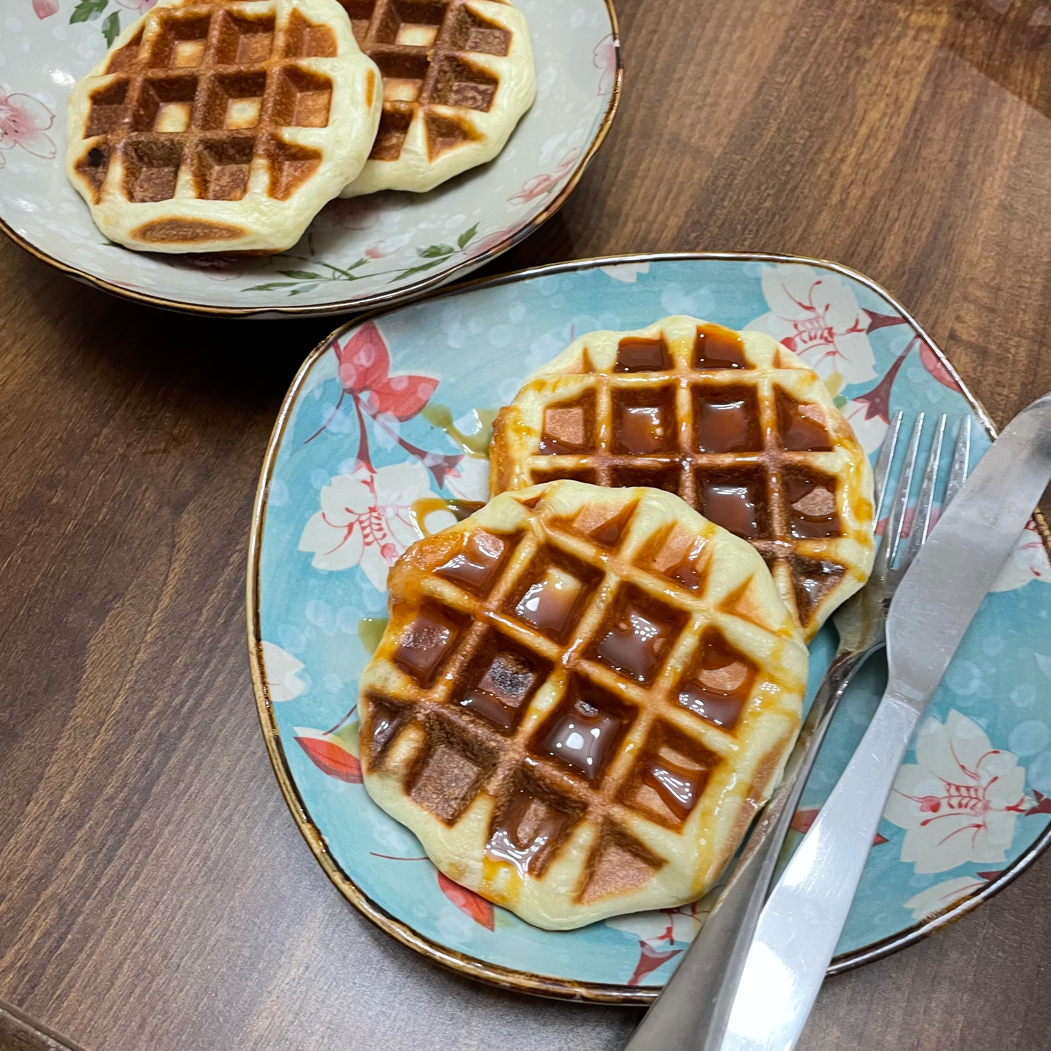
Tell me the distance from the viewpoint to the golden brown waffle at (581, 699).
about 12.6 inches
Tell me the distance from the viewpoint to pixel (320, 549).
about 13.4 inches
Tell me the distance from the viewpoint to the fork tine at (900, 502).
about 13.5 inches
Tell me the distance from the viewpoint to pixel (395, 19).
about 16.1 inches
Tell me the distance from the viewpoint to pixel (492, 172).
about 15.3 inches
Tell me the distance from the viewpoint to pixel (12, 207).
about 14.4 inches
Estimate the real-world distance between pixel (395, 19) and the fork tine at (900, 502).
about 8.7 inches
